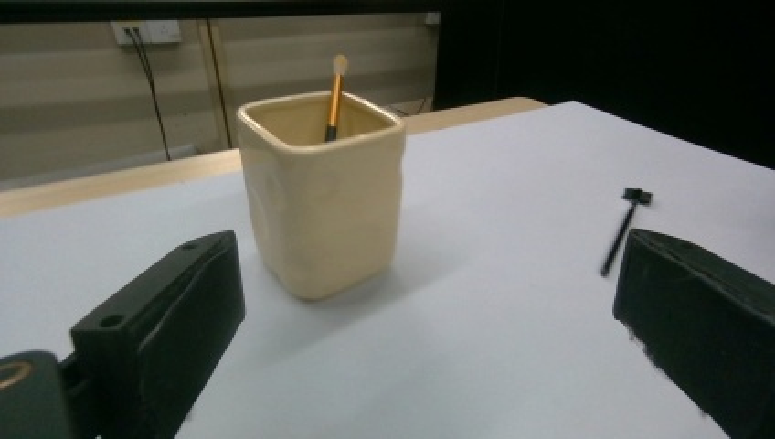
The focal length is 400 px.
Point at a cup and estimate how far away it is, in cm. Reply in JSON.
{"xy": [324, 194], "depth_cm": 21.2}
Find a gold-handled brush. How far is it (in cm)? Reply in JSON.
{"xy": [333, 96], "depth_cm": 26.7}
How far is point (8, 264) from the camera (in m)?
0.28
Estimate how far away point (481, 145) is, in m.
0.49
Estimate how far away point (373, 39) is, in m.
1.63
